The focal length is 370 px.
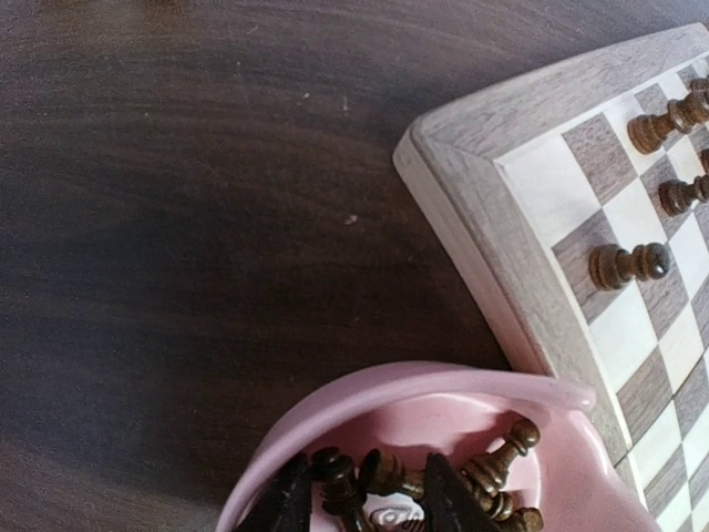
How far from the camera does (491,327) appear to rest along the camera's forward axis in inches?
5.06

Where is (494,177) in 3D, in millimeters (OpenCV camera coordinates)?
(39, -30, 107)

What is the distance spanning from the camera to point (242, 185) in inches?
4.65

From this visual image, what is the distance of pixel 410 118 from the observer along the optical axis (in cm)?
13.0

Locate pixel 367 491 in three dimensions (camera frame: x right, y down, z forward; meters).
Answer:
(0.001, 0.062, 0.096)

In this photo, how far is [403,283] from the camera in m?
0.12

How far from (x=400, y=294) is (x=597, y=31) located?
0.20 m

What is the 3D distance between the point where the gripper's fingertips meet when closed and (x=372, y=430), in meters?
0.01

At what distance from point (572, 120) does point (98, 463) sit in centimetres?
21.6

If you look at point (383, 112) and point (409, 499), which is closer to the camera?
point (409, 499)

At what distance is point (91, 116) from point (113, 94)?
12 mm

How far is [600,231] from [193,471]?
6.51 inches

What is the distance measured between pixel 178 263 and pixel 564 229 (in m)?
0.13

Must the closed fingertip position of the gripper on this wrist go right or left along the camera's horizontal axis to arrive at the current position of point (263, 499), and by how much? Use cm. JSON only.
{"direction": "left", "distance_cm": 2.3}

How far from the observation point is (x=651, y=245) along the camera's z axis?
8.7 centimetres

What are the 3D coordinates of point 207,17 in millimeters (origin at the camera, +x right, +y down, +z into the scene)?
(-65, -107, 120)

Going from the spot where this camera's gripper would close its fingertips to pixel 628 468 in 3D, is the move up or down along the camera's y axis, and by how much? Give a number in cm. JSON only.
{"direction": "down", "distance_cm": 2.3}

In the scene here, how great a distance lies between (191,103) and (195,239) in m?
0.05

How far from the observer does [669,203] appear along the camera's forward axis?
11.7cm

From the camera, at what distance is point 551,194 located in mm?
110

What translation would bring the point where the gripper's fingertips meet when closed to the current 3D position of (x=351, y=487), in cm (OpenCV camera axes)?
(-0.5, 0.7, 0.1)

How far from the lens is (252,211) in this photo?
4.66 inches

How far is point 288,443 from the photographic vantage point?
7.7 cm
